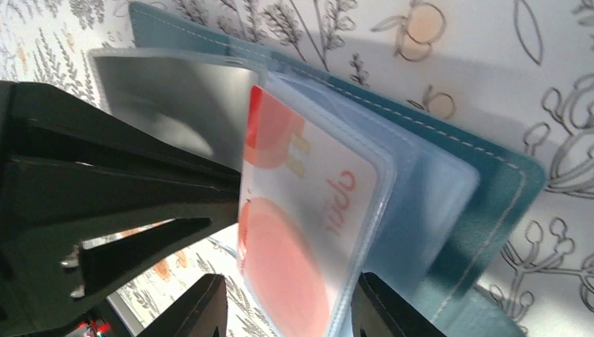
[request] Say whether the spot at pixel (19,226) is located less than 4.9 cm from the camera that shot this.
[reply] No
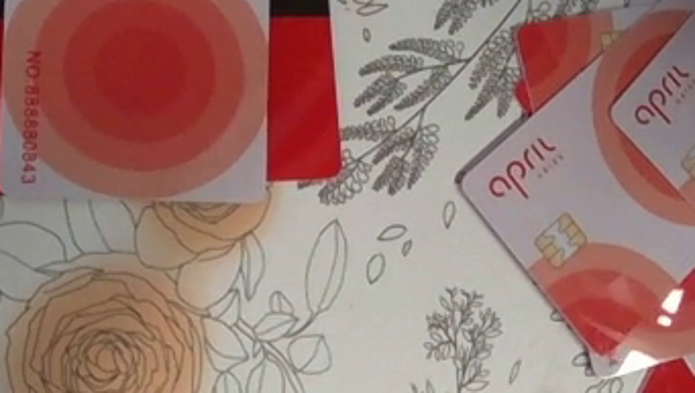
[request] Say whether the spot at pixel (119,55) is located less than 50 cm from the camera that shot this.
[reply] Yes
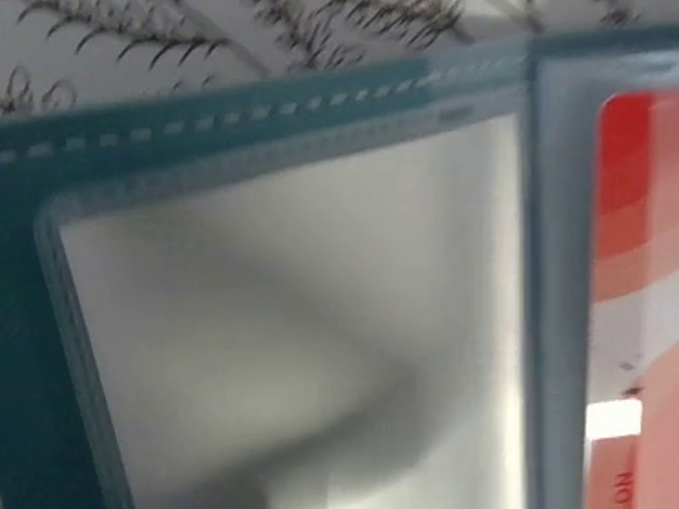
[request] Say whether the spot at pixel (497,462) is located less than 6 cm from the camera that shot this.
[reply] No
